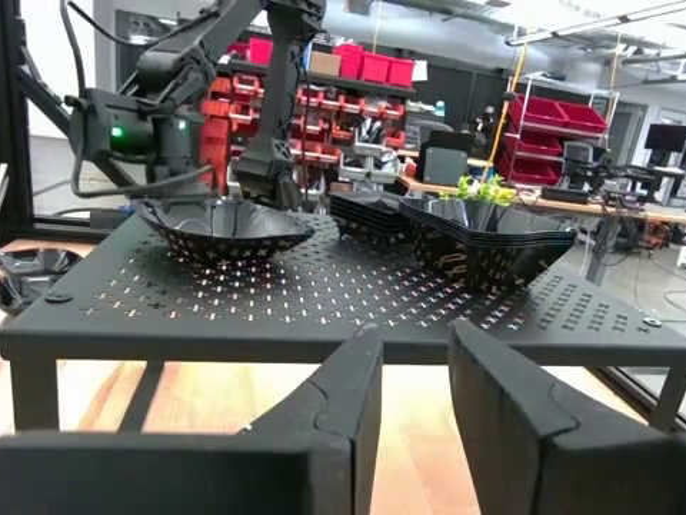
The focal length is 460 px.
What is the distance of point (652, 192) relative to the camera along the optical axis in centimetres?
334.5

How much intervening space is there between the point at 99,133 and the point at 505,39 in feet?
15.092

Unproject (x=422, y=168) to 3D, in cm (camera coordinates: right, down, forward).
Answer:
(40.8, -45.6, 234.9)

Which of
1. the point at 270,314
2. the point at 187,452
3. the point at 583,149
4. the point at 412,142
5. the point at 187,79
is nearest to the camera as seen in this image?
the point at 187,452

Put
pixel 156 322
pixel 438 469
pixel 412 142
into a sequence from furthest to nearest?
pixel 412 142 > pixel 438 469 > pixel 156 322

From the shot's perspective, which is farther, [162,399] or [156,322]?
[162,399]

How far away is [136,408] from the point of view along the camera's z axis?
1.207ft

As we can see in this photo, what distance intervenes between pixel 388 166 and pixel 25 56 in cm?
183.7

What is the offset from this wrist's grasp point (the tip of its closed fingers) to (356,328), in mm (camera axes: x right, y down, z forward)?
(-10, 13, 101)

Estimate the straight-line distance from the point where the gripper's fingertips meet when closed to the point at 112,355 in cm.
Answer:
12.7

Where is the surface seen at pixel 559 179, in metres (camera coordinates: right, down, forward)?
(1.637, -0.588, 3.404)

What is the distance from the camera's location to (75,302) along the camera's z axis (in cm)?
19.8

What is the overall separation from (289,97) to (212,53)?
0.538 feet

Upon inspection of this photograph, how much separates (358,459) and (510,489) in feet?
0.080

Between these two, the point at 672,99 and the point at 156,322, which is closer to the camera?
the point at 156,322

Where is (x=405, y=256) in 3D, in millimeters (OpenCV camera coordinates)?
(44, 0, 321)

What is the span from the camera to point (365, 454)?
70 millimetres

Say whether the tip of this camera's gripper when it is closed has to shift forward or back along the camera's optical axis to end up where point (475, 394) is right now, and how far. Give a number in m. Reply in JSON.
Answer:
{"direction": "back", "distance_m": 0.026}

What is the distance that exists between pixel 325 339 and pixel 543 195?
2.636 m

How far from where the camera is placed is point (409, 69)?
222.9 centimetres

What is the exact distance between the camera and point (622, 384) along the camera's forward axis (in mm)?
473

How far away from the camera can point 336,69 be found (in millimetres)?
2170

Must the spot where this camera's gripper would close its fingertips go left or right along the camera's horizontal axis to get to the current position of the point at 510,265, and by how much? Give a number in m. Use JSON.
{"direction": "right", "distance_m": 0.083}

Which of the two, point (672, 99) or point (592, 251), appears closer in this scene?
point (592, 251)

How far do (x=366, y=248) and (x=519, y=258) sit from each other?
0.106m

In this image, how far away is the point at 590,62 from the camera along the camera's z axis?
4300mm

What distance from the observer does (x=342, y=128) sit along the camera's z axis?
7.468ft
